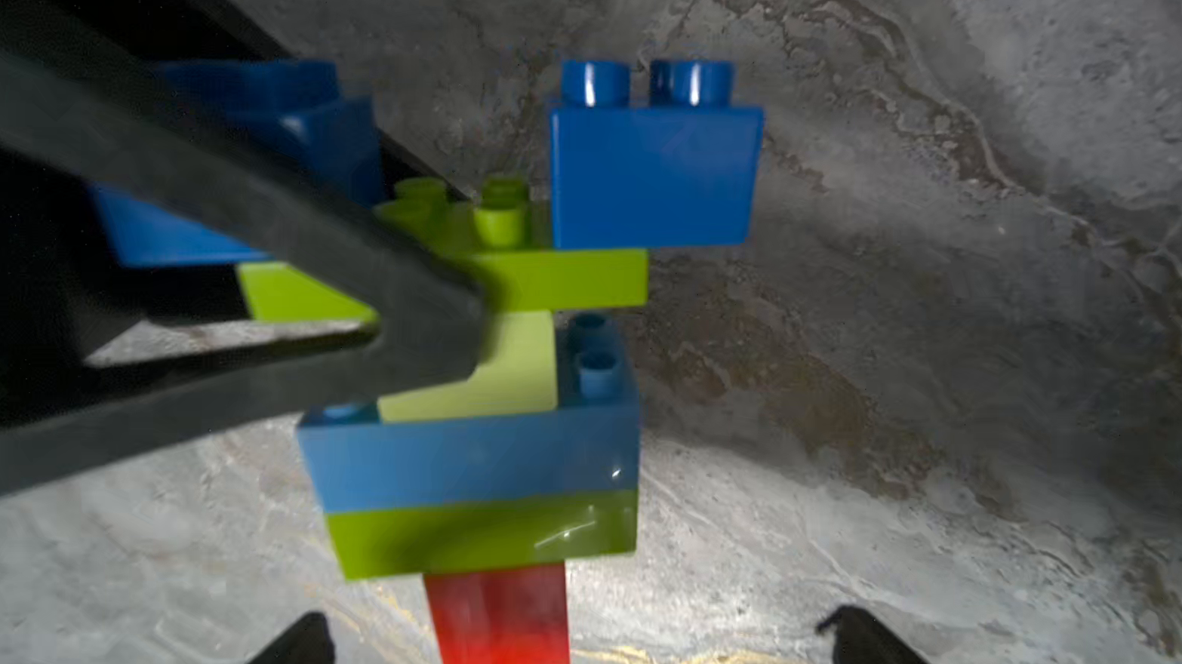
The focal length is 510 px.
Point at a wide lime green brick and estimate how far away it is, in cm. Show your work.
Location: (559, 527)
Edge pixels: (335, 548), (636, 523)
Apparent size = √((636 - 335)² + (548 - 523)²) = 302 px
Real size ≈ 6.2 cm
Depth = focal length · real size / apparent size = 510 · 6.2 / 302 = 10.5 cm
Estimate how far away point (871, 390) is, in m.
0.18
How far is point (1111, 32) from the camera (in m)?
0.17
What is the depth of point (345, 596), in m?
0.21
